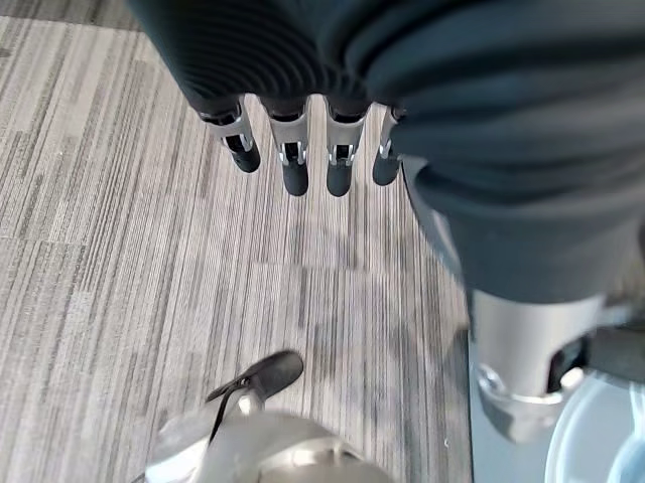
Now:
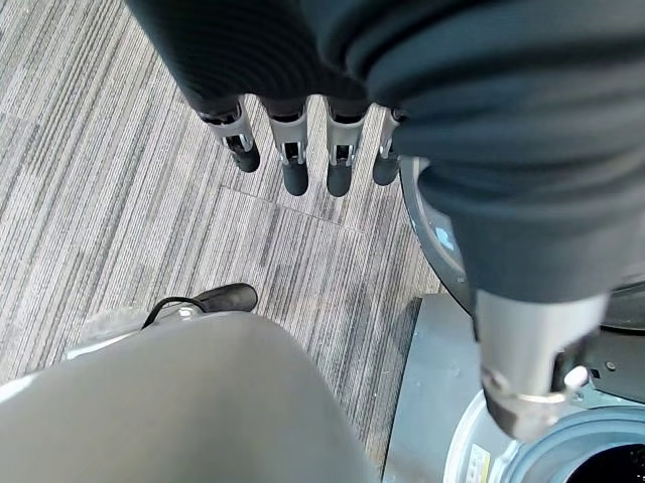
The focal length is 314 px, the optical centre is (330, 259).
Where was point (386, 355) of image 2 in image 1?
[446, 397]
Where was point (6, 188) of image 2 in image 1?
[62, 308]
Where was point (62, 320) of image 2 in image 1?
[125, 422]
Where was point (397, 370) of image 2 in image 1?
[462, 412]
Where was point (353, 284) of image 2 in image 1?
[393, 327]
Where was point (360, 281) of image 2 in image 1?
[399, 322]
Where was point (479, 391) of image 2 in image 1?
[557, 417]
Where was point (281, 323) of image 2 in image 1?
[331, 382]
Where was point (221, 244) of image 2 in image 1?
[259, 315]
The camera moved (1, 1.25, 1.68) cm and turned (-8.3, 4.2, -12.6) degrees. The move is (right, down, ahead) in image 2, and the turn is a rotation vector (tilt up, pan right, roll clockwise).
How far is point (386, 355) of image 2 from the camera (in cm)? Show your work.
Match in image 1: (446, 397)
Lens distortion: small
Corrected for the turn = (446, 397) rotated by (8.3, -4.2, 12.6) degrees = (390, 361)
Parallax in y = 361 - 355 = 6 px, too small to triangulate
Estimated depth ~ 63.9 cm
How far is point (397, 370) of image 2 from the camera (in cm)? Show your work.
Match in image 1: (462, 412)
Lens distortion: small
Corrected for the turn = (462, 412) rotated by (8.3, -4.2, 12.6) degrees = (400, 377)
Parallax in y = 377 - 370 = 7 px, too small to triangulate
Estimated depth ~ 63.6 cm
